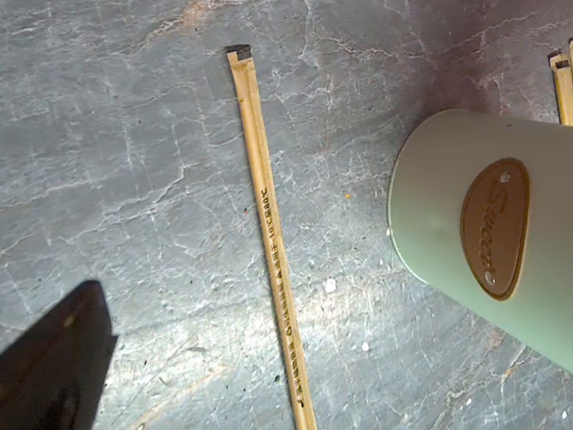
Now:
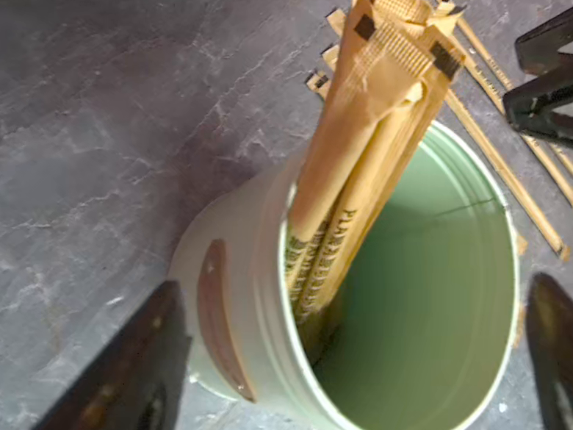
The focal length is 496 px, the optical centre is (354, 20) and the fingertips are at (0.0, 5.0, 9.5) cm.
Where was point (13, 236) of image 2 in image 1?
[327, 44]
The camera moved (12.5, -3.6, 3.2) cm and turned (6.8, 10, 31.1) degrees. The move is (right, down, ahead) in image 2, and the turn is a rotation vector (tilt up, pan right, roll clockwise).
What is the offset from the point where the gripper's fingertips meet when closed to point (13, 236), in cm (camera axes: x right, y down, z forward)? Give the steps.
Same point in image 1: (327, 44)
Lens distortion: small
With the camera's turn undone = (327, 44) rotated by (-6.8, -10, -31.1) degrees = (275, 137)
Disparity in x = 275 - 13 = 262 px
Pixels from centre = 275 - 354 = -79 px
Depth = (focal length · move right - pixels from centre · move ahead) / disparity = (496 · 12.5 - (-79) · 3.2) / 262 = (6200 - (-252.8)) / 262 = 6452.8 / 262 = 24.6 cm
Right of the camera ≈ -17.0 cm
Down from the camera ≈ 10.1 cm
From the fingertips = (right, down, depth) - fingertips = (-17.0, 10.1, 24.6) - (0.0, 5.0, 9.5) = (-17.0, 5.1, 15.1) cm
Would the fingertips close on that exact spot? no
